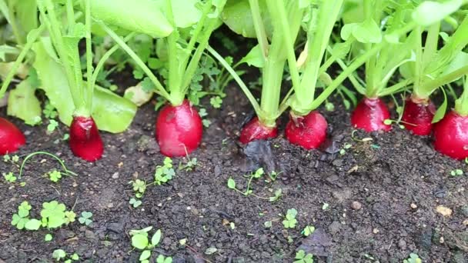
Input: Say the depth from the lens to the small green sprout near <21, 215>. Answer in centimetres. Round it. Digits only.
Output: 50
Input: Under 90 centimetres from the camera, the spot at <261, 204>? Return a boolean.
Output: true
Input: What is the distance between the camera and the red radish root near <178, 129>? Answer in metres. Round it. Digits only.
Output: 0.54
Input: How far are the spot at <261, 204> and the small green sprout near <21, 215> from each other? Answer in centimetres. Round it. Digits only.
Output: 13
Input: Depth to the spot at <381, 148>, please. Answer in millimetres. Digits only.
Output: 534
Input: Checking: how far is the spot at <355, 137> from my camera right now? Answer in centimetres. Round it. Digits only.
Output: 54
